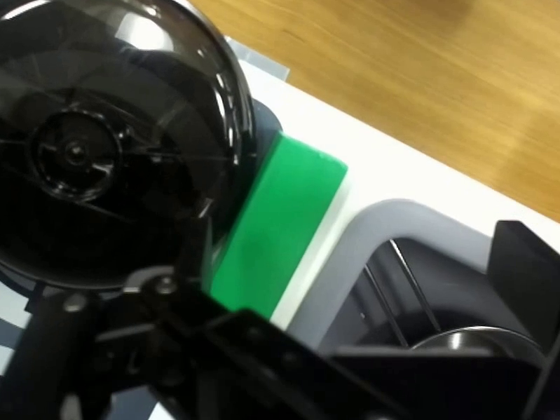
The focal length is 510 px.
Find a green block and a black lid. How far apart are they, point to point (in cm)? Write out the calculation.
Green block: at (300, 178), depth ≈ 19.2 cm
Black lid: at (87, 125), depth ≈ 18.2 cm
Difference in the image plane ≈ 7.8 cm
Depth difference = 19.2 − 18.2 = 1.0 cm
Total distance = √(difference in the image plane² + depth difference²) = √(7.8² + 1.0²) = 7.9 cm
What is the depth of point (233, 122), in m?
0.190
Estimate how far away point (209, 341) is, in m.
0.090
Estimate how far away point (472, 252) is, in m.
0.219
